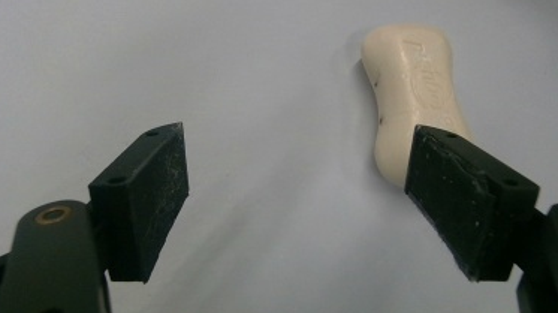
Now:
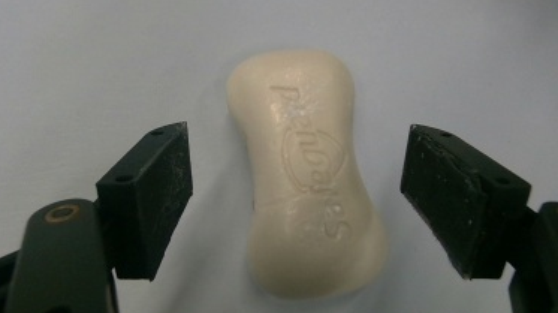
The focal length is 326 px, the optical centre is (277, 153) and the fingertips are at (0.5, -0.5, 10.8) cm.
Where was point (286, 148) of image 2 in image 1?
[414, 79]
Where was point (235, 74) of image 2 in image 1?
[372, 33]
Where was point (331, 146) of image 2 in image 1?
[443, 81]
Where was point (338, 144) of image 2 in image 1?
[448, 81]
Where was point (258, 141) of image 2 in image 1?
[390, 75]
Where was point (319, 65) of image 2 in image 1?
[434, 32]
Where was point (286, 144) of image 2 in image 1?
[413, 77]
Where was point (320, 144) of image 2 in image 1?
[436, 80]
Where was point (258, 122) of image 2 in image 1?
[392, 61]
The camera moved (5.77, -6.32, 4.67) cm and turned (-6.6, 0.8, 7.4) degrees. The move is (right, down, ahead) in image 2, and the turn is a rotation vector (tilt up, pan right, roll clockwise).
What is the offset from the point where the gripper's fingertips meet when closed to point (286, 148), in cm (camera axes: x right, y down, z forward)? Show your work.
In image 1: (414, 79)
Lens distortion: small
Without the rotation = (414, 79) rotated by (6.6, -0.8, -7.4) degrees = (400, 21)
Parallax in y = 21 - 148 = -127 px
Pixels from centre = 21 - 153 = -132 px
Depth = (focal length * move down - pixels from centre * move ahead) / parallax = (326 * (-6.32) - (-132) * 4.67) / (-127) = (-2060.32 - (-616.44)) / (-127) = -1443.88 / (-127) = 11.4 cm
Right of the camera = (x - centre x) * depth / focal length = (286 - 277) * 11.4 / 326 = 0.3 cm
Down from the camera = (y - centre y) * depth / focal length = (148 - 153) * 11.4 / 326 = -0.2 cm
From the fingertips = (right, down, depth) - fingertips = (0.3, -0.2, 11.4) - (0.5, -0.5, 10.8) = (-0.2, 0.3, 0.6) cm
Between the fingers? yes
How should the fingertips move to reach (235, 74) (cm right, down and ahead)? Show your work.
In image 1: (372, 33)
Lens distortion: small
Without the rotation = (372, 33) rotated by (6.6, -0.8, -7.4) degrees = (353, -23)
Parallax in x = 353 - 235 = 118 px
Pixels from centre = 353 - 277 = 76 px
Depth = (focal length * move right - pixels from centre * move ahead) / parallax = (326 * 5.77 - 76 * 4.67) / 118 = (1881.02 - 354.92) / 118 = 1526.1 / 118 = 12.9 cm
Right of the camera = (x - centre x) * depth / focal length = (235 - 277) * 12.9 / 326 = -1.7 cm
Down from the camera = (y - centre y) * depth / focal length = (74 - 153) * 12.9 / 326 = -3.1 cm
From the fingertips = (right, down, depth) - fingertips = (-1.7, -3.1, 12.9) - (0.5, -0.5, 10.8) = (-2.2, -2.6, 2.1) cm
Between the fingers? no
